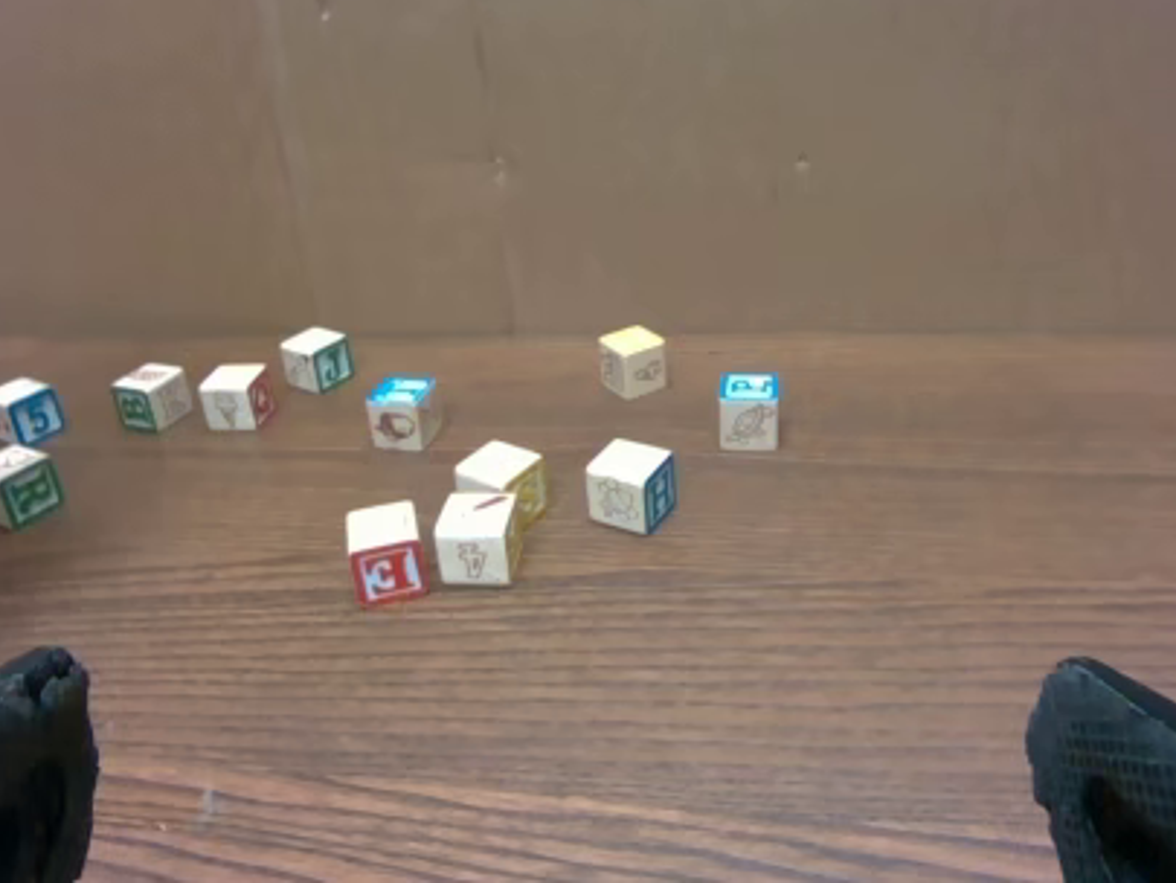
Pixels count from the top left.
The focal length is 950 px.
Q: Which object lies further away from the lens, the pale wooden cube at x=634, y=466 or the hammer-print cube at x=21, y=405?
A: The hammer-print cube
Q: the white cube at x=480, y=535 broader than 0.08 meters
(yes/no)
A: No
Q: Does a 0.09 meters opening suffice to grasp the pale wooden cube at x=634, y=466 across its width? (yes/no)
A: Yes
